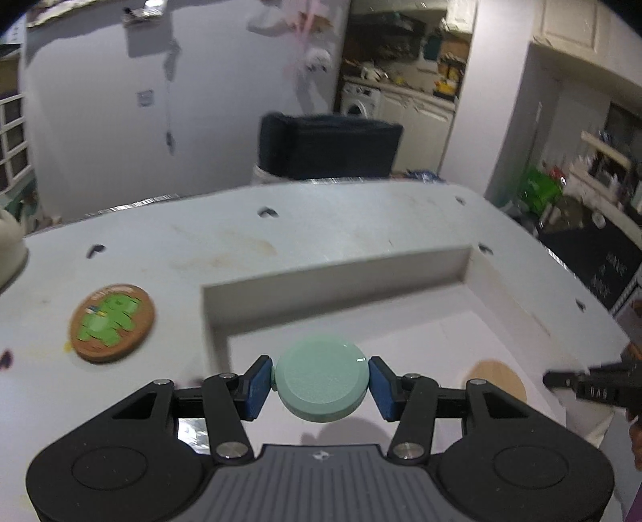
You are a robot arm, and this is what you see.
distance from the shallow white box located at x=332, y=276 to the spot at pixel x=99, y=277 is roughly 10.7 inches
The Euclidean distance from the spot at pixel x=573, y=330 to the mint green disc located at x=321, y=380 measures 16.4 inches.
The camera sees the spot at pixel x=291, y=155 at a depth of 24.2 inches.
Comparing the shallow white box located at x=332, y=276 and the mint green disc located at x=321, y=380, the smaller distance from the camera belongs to the mint green disc.
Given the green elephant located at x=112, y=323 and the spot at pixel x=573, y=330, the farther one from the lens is the spot at pixel x=573, y=330.
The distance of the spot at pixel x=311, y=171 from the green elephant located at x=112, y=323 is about 21.8 inches.
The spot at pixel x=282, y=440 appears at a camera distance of 7.6 inches.
